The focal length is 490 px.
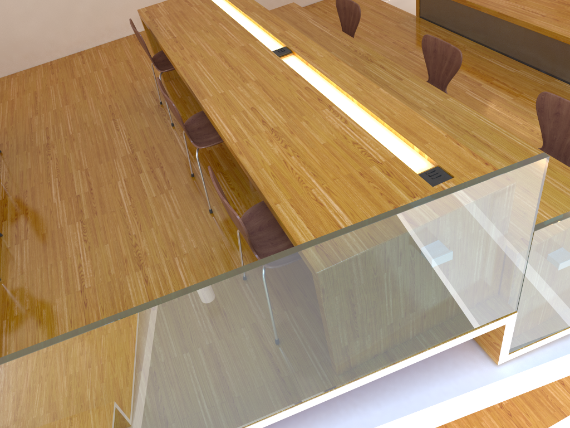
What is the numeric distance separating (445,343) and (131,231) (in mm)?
1779

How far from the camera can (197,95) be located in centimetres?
258

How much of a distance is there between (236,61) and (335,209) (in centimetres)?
145

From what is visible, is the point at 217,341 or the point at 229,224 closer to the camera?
the point at 217,341

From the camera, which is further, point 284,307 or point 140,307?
point 284,307

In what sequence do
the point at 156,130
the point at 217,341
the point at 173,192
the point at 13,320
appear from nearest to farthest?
the point at 217,341
the point at 13,320
the point at 173,192
the point at 156,130

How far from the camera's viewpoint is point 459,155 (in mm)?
1823

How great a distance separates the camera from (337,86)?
239cm

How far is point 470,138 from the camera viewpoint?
2.40 meters

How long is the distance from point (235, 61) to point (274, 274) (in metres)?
1.77

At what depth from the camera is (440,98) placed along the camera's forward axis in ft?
8.90

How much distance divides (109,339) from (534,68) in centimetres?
388

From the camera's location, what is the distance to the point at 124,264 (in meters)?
2.60

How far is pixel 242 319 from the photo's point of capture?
1.47 metres

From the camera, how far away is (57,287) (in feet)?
8.43

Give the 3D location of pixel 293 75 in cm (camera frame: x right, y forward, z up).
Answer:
(4, 255, 71)

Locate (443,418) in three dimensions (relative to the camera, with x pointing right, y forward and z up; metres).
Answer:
(0.72, 2.23, -0.93)

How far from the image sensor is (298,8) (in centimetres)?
414

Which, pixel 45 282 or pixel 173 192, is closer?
pixel 45 282

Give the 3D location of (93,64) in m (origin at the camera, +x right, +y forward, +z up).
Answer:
(-1.87, 4.82, 1.45)

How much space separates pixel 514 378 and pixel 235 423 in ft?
4.22

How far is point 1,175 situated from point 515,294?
339 cm

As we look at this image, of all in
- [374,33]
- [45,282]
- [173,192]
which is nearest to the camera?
[45,282]
